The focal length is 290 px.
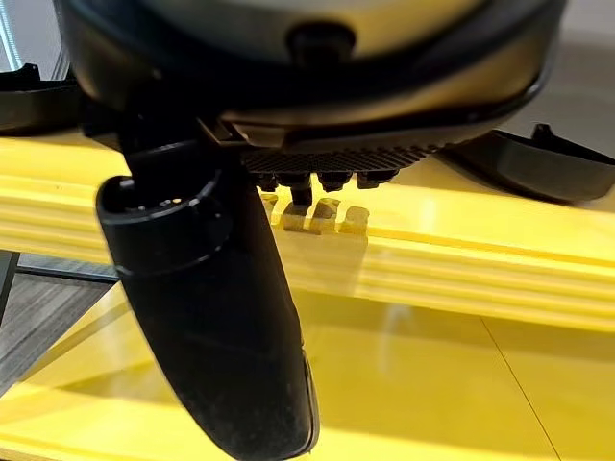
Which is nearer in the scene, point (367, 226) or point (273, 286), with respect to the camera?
point (273, 286)

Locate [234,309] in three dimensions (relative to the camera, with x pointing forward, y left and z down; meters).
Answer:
(0.064, 0.016, 0.015)

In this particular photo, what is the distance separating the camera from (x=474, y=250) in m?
0.179

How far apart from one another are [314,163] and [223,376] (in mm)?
56

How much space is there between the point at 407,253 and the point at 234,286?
138 millimetres

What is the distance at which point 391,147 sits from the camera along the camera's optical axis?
0.065 meters

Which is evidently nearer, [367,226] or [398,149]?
[398,149]

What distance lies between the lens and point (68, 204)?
0.585ft

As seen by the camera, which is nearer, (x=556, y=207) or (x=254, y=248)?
(x=254, y=248)

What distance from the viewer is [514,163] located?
254 mm

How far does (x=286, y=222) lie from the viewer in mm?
177

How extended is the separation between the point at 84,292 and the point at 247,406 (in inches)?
44.01

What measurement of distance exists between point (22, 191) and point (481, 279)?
29.1 centimetres

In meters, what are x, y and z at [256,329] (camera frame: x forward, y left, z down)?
(0.068, 0.012, 0.021)

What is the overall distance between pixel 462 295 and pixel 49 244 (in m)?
0.266

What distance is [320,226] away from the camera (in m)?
0.177

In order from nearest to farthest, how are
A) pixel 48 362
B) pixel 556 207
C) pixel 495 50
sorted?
pixel 495 50 < pixel 556 207 < pixel 48 362

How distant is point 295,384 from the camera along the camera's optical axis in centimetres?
8.2

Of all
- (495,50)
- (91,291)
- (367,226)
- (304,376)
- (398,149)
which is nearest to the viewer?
(495,50)

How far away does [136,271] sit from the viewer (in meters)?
0.054

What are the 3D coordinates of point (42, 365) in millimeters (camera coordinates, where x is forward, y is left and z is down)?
(493, 453, 213)

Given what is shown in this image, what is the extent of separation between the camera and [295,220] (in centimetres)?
17.6

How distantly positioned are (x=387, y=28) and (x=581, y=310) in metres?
0.223
